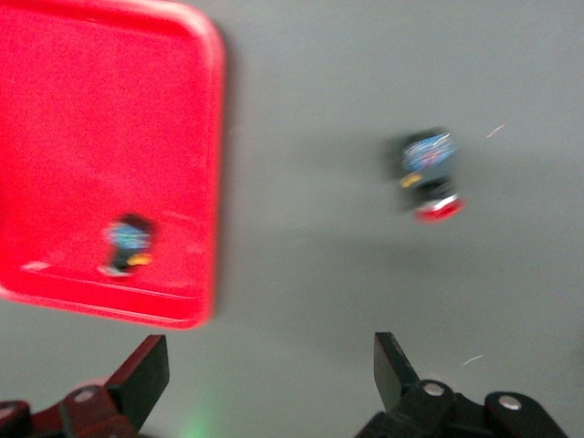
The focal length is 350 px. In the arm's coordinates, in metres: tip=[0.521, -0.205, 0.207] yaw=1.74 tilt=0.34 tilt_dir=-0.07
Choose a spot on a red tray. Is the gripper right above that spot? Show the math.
Red tray: pixel (112, 84)
Going straight down, the gripper lands at: (301, 198)
Error right in the picture ≈ -0.175 m
Error up in the picture ≈ 0.112 m
Picture right, in the arm's axes = (cos(yaw), sin(yaw)) = (cos(1.74), sin(1.74)) = (-0.168, 0.986)
Picture up, in the arm's axes = (-sin(yaw), cos(yaw)) = (-0.986, -0.168)
Move = error right × picture right + error up × picture up = -0.175 × (-0.168, 0.986) + 0.112 × (-0.986, -0.168) = (-0.081, -0.191) m
New position = tip + move = (0.521, -0.205) + (-0.081, -0.191) = (0.440, -0.396) m
Length of the move = √((-0.081)² + (-0.191)²) = 0.207 m
Lined up (within 0.02 m)? 0.207 ≥ 0.02, so no
